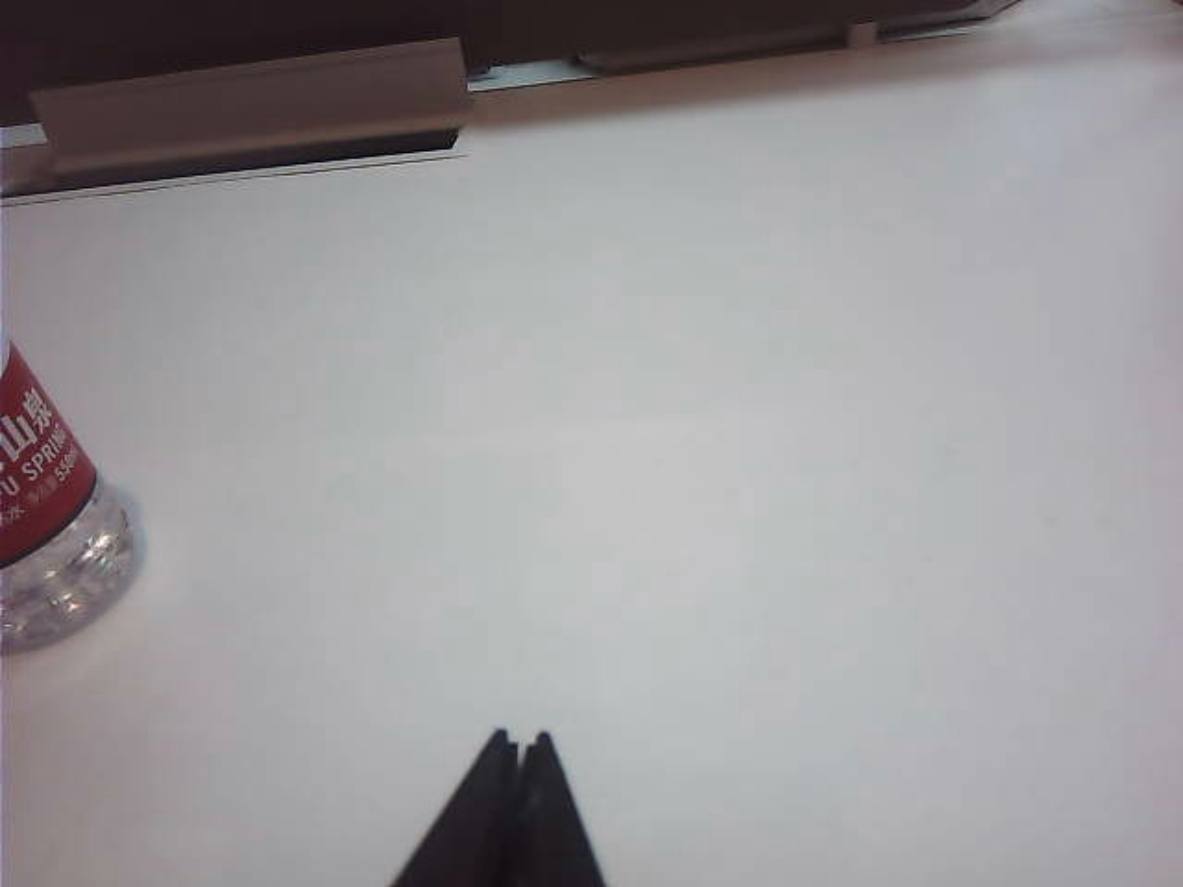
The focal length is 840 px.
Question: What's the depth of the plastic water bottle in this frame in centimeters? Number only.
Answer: 27.1

